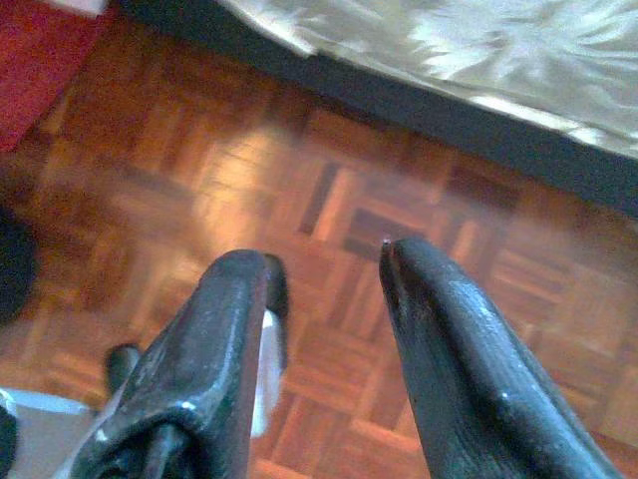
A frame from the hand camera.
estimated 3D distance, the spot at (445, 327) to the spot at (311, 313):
64 cm
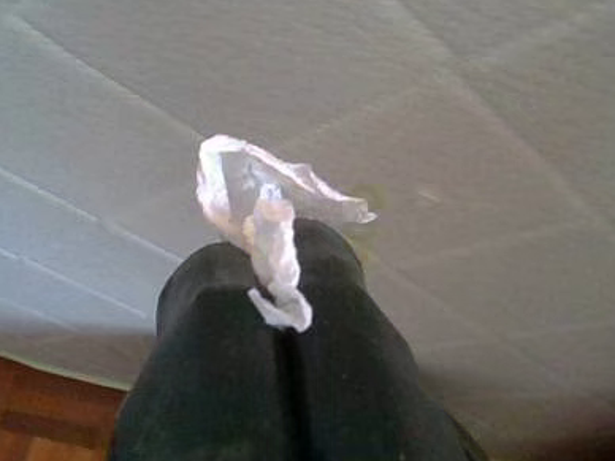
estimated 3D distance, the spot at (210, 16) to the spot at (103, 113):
8 cm
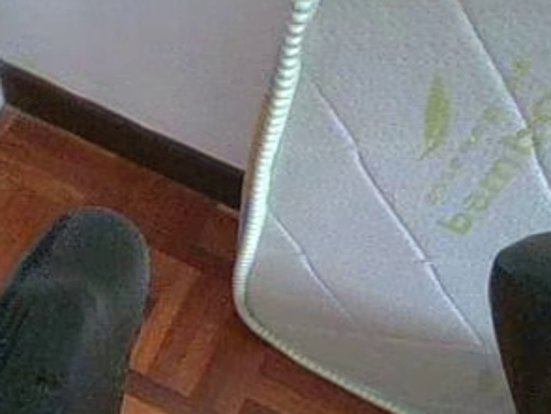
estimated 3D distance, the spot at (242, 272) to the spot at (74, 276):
58 cm
